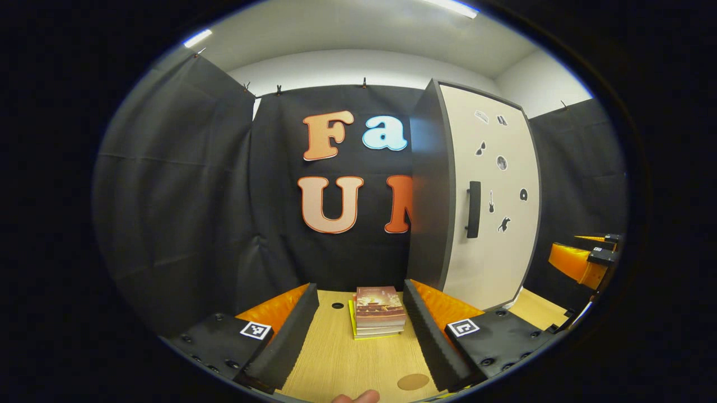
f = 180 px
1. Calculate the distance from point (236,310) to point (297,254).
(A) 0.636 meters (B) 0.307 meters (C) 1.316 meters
A
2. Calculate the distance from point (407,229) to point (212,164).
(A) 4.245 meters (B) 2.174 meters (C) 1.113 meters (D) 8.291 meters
C
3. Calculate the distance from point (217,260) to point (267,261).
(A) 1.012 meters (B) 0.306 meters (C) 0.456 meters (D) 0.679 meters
B
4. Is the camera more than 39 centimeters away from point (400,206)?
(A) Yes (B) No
A
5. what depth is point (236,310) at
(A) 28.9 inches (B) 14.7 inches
A
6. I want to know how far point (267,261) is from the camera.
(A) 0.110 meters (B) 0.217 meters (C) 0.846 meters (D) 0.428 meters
C
